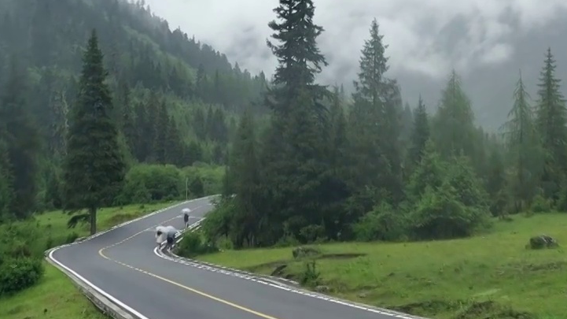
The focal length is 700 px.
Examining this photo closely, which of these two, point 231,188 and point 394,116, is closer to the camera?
point 231,188

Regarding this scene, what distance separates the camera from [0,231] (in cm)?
3958

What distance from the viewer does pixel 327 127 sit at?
46325 mm

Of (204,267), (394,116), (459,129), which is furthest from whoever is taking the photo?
(459,129)

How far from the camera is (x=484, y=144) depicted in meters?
74.2

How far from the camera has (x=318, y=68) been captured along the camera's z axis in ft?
156

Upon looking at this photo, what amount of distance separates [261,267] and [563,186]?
29.5 metres

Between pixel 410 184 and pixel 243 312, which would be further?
pixel 410 184

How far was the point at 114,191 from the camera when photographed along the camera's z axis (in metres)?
59.9

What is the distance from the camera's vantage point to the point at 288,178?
143 ft

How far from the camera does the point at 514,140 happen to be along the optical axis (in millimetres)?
67102

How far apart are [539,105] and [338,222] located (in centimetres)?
3347

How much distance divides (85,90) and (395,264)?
41371mm

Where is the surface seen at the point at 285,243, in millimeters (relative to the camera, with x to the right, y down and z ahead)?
(113, 5035, 42510)

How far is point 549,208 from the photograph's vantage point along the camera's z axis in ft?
166

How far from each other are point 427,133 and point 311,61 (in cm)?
2334

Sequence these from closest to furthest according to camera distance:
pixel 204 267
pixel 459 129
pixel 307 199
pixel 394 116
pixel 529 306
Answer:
1. pixel 529 306
2. pixel 204 267
3. pixel 307 199
4. pixel 394 116
5. pixel 459 129

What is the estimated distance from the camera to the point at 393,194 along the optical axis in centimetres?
4756

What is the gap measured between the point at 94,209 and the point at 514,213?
113ft

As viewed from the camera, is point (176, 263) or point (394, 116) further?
point (394, 116)

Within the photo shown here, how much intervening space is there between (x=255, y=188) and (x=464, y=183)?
1294 centimetres

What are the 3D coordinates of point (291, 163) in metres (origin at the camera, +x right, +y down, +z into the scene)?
(0.50, 0.23, 43.64)

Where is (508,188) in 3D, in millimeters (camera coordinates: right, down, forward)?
(18884, 2432, 58426)
